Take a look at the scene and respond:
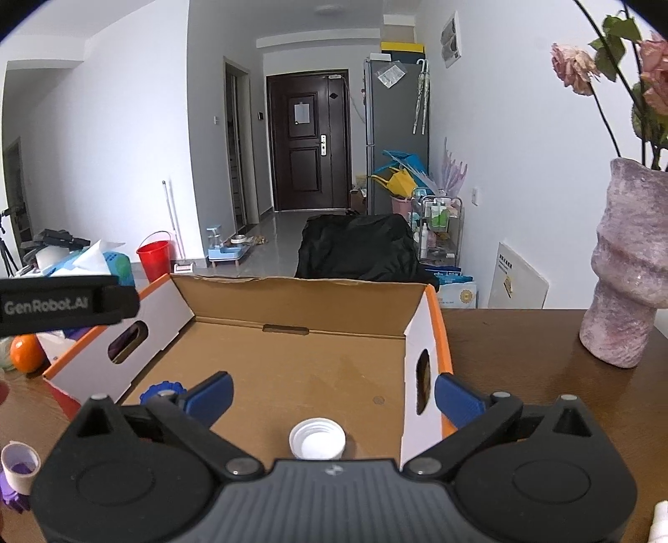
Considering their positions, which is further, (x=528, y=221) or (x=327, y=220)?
(x=327, y=220)

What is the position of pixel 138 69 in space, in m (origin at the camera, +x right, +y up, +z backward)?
(-1.695, 1.994, -1.691)

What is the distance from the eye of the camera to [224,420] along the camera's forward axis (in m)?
0.245

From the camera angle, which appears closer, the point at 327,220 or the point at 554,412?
the point at 554,412

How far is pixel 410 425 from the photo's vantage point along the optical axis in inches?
8.66

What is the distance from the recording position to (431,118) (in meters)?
2.208

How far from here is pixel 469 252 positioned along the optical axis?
1589 millimetres

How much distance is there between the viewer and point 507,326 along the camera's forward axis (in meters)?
0.356

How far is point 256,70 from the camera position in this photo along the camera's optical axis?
322.4cm

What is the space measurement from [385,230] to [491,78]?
2.992ft

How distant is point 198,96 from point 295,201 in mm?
2408

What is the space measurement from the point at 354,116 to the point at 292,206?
1598 mm

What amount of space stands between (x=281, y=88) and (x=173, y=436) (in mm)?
4686

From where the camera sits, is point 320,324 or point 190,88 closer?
point 320,324

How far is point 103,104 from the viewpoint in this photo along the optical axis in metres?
1.805

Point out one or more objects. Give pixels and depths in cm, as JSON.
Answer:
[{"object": "white cap", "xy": [317, 444], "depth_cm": 22.0}, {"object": "box floor", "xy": [317, 372], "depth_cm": 30.1}]

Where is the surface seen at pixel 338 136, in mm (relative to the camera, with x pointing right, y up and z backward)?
(43, 2296, -3896)

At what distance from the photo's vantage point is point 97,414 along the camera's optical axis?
0.065 meters
